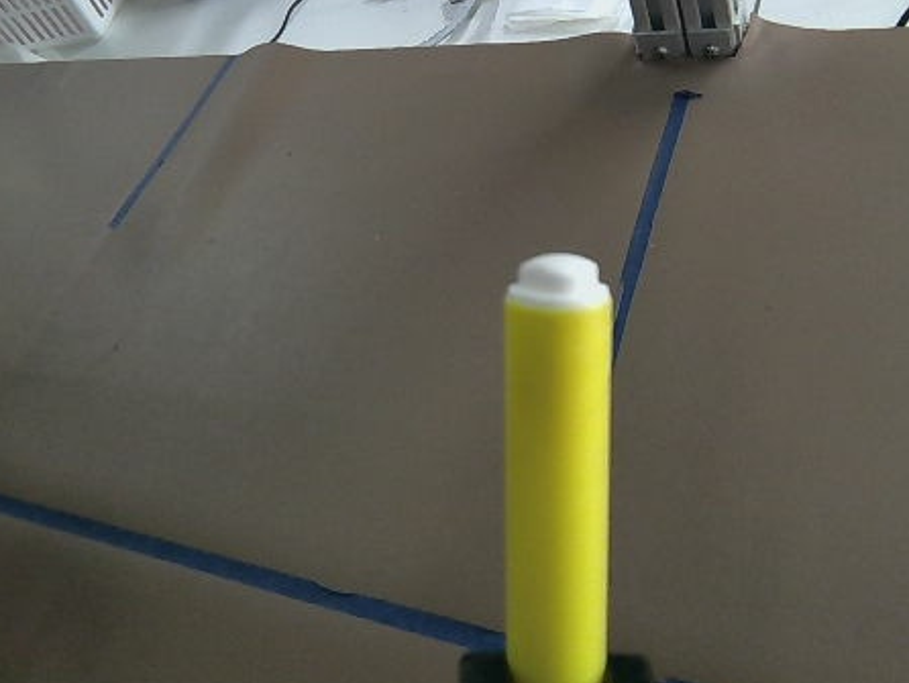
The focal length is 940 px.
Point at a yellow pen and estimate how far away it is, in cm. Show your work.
Location: (559, 300)
Opposite edges: (506, 475), (608, 475)
Size in the image = 608 - 506 = 102 px
Physical size ≈ 1.4 cm
Depth = focal length × physical size / size in the image = 940 × 1.4 / 102 = 12.9 cm
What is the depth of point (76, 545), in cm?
50.7
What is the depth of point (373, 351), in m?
0.533
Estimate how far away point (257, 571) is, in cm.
46.1
